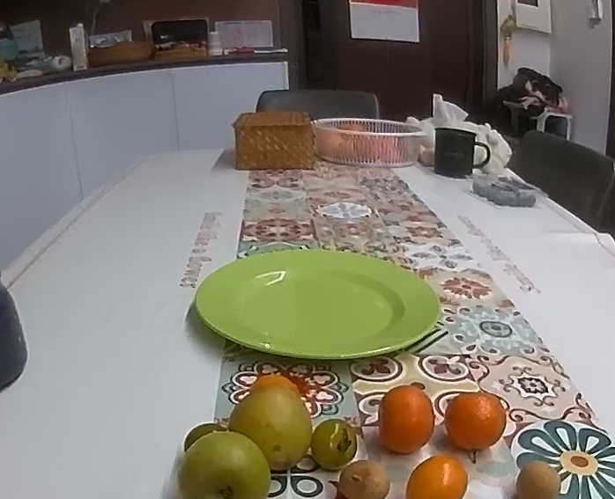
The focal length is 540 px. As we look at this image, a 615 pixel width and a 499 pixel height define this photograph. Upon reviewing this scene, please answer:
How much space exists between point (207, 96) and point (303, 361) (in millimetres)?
1849

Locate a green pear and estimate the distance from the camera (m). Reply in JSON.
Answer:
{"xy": [224, 479], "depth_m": 0.245}

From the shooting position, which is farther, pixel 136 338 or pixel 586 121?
pixel 586 121

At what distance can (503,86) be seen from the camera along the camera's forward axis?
2.41m

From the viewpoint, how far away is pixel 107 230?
743mm

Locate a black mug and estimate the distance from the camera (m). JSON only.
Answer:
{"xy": [460, 151], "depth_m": 1.084}

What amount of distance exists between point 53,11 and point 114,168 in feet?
2.80

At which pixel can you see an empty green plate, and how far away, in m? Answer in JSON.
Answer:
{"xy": [316, 303], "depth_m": 0.509}

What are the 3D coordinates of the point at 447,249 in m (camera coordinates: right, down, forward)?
(0.180, -0.006, 0.685)

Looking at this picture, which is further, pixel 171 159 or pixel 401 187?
pixel 171 159

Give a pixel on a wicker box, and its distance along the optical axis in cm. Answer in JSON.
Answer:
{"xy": [275, 140], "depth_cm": 108.5}

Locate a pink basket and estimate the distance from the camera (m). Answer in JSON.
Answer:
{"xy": [367, 140], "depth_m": 1.133}

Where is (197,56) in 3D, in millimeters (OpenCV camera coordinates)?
(-402, -796, 2075)

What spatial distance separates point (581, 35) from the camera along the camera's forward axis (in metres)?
2.03

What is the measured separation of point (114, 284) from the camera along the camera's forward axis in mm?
561

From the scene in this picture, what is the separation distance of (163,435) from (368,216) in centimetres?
53.5

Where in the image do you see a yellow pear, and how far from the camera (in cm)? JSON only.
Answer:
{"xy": [272, 426], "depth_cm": 28.5}

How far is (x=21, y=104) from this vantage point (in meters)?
1.62

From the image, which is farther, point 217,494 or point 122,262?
point 122,262

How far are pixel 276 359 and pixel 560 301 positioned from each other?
0.34 m

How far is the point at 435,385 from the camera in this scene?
0.40m

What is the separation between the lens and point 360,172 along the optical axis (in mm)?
1093

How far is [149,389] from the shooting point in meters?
0.38
